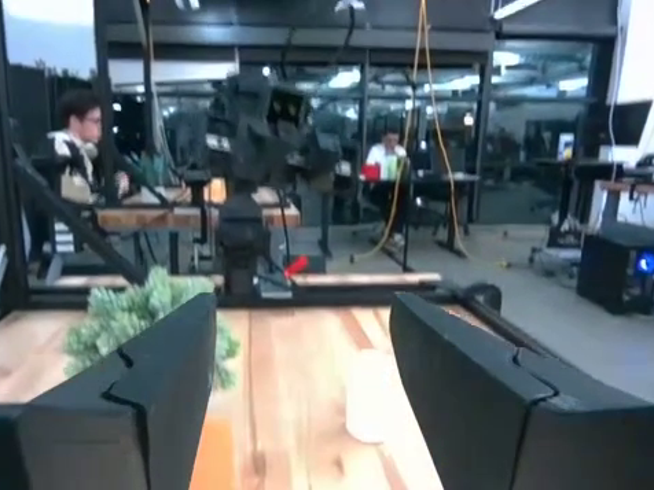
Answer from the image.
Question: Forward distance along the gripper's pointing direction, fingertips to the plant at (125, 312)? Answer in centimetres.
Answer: about 22.0 centimetres

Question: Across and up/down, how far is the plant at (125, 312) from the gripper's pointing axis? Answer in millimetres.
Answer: left 127 millimetres, down 123 millimetres

